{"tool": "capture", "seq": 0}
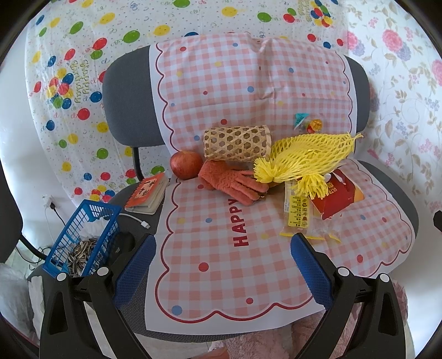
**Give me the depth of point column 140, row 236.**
approx. 27.8 cm

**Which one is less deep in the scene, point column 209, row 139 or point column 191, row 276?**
point column 191, row 276

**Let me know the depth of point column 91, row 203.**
approx. 25.9 cm

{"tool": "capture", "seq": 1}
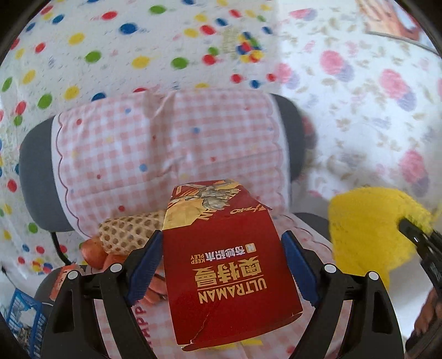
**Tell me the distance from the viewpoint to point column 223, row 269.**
approx. 9.6 cm

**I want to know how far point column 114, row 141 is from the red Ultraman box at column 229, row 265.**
approx. 30.5 cm

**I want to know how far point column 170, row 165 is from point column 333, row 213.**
approx. 30.8 cm

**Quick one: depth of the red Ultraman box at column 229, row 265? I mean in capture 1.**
approx. 9.9 cm

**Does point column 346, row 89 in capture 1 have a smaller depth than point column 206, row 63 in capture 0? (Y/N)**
N

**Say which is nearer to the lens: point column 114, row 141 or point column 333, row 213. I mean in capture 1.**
point column 333, row 213

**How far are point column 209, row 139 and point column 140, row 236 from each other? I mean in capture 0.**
approx. 22.9 cm

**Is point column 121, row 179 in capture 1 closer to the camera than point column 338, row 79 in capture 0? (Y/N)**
Y

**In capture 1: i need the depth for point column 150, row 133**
approx. 28.8 cm

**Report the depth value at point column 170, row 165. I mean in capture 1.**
approx. 32.7 cm

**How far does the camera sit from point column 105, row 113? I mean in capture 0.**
approx. 33.7 cm

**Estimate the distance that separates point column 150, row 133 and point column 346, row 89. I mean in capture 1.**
approx. 64.7 cm

